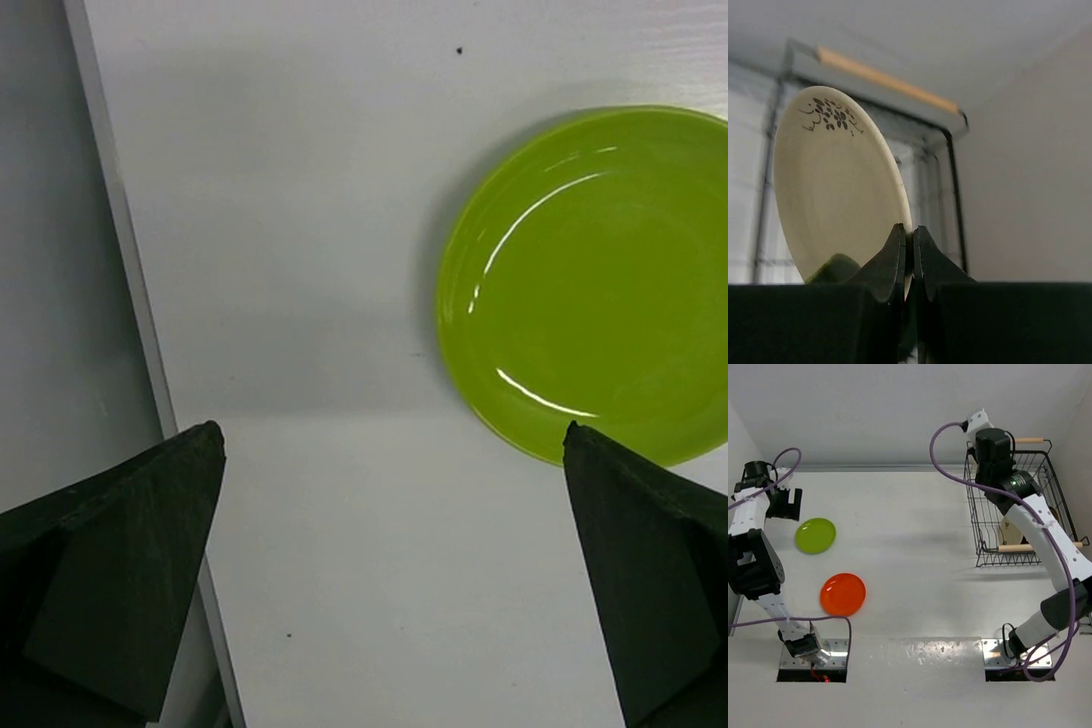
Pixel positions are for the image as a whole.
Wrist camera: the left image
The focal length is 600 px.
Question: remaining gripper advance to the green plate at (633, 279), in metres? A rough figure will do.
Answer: 0.10 metres

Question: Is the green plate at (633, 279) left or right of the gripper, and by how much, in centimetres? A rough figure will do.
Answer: right: 10 centimetres

